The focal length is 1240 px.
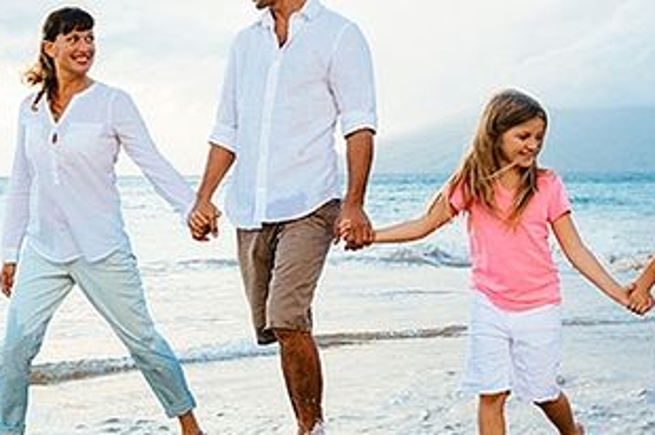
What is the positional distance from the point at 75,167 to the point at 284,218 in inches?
46.8

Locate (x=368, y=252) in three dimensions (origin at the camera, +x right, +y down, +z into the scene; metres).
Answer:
(0.76, 0.64, 22.87)

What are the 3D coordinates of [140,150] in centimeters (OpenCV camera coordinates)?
(-94, -34, 623)

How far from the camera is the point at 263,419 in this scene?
24.1 feet

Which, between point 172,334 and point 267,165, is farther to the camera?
point 172,334

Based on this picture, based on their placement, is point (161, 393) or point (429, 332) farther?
point (429, 332)

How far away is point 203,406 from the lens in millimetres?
7826

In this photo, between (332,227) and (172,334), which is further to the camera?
(172,334)

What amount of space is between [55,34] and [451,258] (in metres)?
15.6

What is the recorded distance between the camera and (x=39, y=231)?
6317 mm

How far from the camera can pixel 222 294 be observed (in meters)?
14.8

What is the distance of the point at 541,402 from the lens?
5.70m

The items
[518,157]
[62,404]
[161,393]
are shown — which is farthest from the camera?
[62,404]

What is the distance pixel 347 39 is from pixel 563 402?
1.99m

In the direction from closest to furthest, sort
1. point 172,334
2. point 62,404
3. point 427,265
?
point 62,404 → point 172,334 → point 427,265

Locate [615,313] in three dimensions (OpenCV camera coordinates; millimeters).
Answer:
(2926, 979, 12703)

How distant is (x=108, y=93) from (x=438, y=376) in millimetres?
3613

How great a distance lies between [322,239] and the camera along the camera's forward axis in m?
5.77

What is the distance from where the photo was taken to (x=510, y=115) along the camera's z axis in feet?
17.9

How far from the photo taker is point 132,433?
272 inches

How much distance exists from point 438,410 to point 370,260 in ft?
43.5

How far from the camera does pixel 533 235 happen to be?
5.58 m

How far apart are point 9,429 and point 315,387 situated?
1.59 metres
